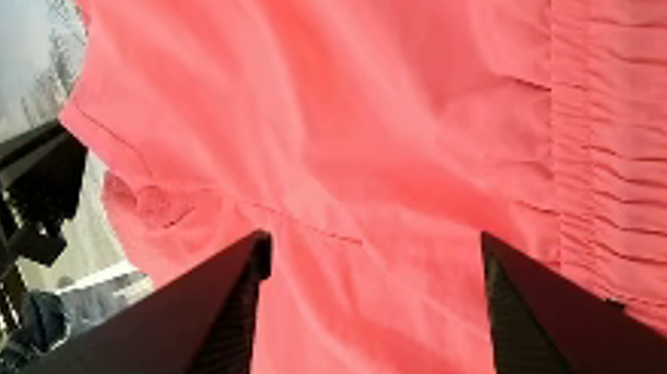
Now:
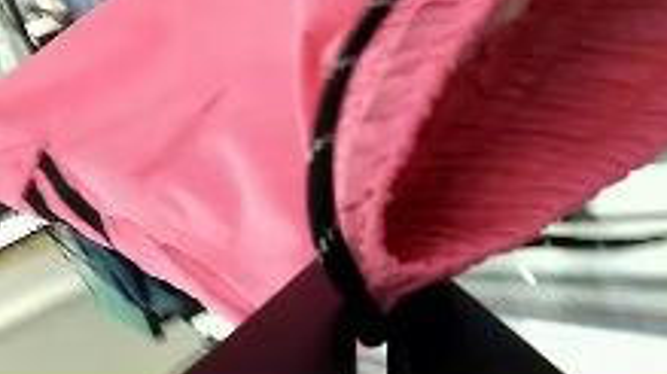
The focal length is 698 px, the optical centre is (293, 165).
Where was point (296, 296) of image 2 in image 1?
on the gripper
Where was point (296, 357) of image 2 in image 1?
on the gripper
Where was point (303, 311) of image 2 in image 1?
on the gripper
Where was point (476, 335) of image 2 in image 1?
on the gripper
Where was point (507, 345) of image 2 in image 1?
on the gripper
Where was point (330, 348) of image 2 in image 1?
on the gripper
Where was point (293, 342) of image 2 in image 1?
on the gripper
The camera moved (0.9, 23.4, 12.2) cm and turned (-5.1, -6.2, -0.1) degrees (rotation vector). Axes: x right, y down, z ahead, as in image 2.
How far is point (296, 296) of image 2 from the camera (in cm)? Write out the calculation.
In image 1: it moves with the camera, so can't triangulate
Estimated depth: about 12.7 cm
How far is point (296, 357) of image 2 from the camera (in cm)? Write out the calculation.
In image 1: it moves with the camera, so can't triangulate
Estimated depth: about 10.5 cm
